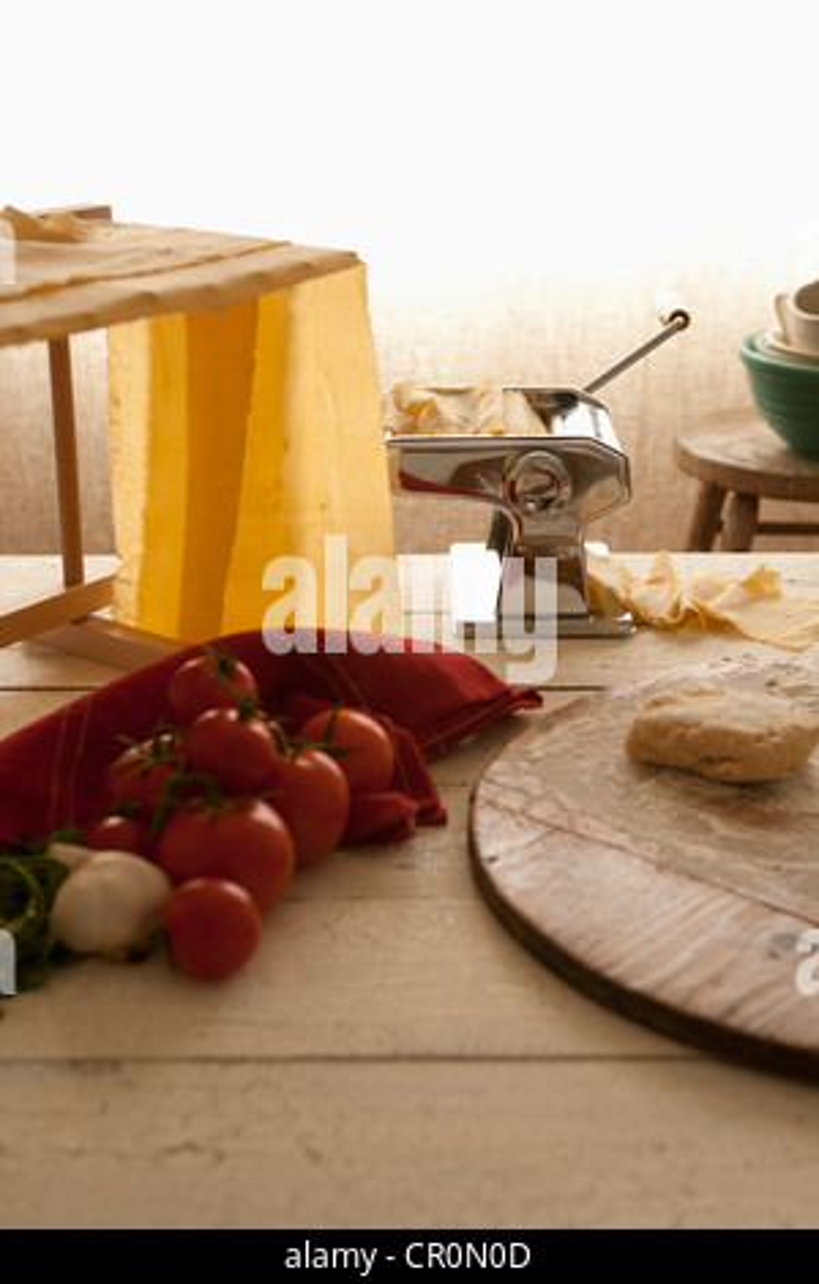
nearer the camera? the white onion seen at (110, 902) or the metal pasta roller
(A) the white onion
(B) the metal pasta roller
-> A
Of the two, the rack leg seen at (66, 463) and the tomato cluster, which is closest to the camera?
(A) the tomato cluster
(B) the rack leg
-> A
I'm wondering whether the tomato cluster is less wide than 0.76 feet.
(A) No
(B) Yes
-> B
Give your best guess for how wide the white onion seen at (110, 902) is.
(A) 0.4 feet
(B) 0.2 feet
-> B
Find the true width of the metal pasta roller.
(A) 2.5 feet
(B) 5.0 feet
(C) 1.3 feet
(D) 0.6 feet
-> D
